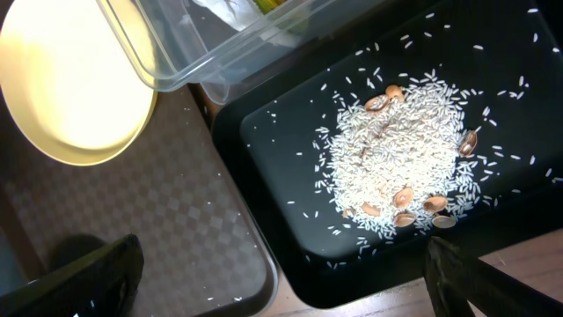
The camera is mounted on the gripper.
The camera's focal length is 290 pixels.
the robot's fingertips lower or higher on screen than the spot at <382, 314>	Higher.
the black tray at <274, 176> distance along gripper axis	164 mm.
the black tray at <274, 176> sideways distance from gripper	Left by 5 mm.
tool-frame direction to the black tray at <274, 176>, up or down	Down.
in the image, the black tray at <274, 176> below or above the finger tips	Above.
